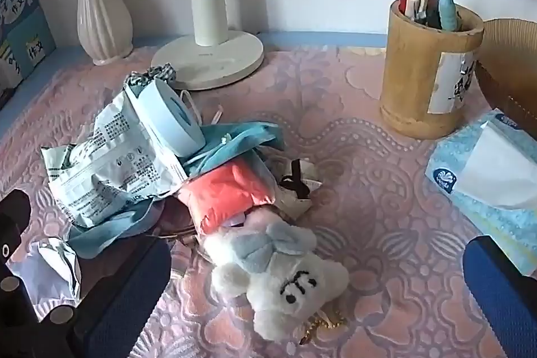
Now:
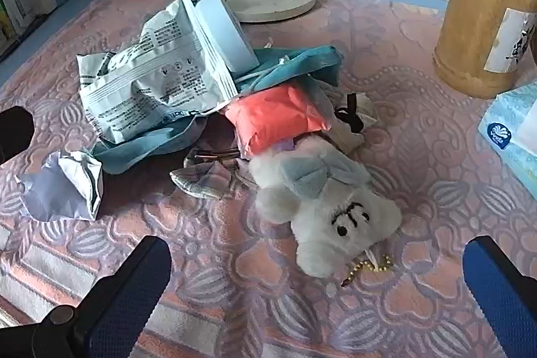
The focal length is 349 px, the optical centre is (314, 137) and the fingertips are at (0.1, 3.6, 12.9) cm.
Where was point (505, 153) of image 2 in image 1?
[452, 197]
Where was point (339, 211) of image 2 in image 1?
[286, 281]
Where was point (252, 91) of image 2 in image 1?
[199, 173]
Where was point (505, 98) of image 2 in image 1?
[446, 145]
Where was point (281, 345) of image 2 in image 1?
out of view
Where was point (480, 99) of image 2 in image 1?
[428, 141]
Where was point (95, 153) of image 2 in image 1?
[71, 238]
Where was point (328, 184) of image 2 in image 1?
[274, 258]
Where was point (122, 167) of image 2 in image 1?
[94, 251]
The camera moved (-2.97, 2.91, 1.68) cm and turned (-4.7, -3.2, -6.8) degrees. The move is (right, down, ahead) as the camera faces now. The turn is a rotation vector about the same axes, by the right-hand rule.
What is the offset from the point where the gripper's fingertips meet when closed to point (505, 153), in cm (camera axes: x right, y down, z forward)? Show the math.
In image 1: (452, 197)
Lens distortion: too large to triangulate
Depth by eye ≈ 25.5 cm
Right of the camera ≈ 15.6 cm
Down from the camera ≈ 1.3 cm
Offset = (right, down, depth) − fingertips = (15.6, 1.3, 25.5) − (0.1, 3.6, 12.9) = (15.5, -2.3, 12.6) cm
Would the fingertips close on that exact spot? no
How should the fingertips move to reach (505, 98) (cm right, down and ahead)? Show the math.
In image 1: (446, 145)
Lens distortion: too large to triangulate
Depth by eye ≈ 24.7 cm
Right of the camera ≈ 15.2 cm
Down from the camera ≈ -3.1 cm
Offset = (right, down, depth) − fingertips = (15.2, -3.1, 24.7) − (0.1, 3.6, 12.9) = (15.1, -6.7, 11.8) cm
Would the fingertips close on that exact spot? no
